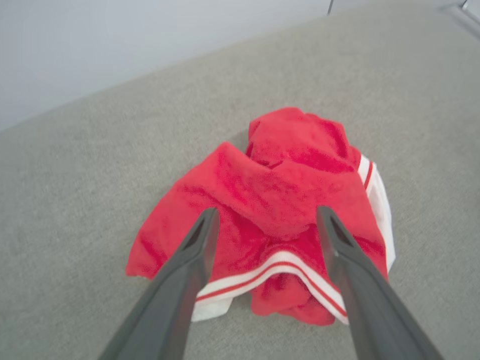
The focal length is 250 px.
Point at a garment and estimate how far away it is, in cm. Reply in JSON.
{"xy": [300, 170], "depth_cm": 17.6}
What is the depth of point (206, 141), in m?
0.270
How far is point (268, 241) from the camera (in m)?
0.185
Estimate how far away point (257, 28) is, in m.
0.529
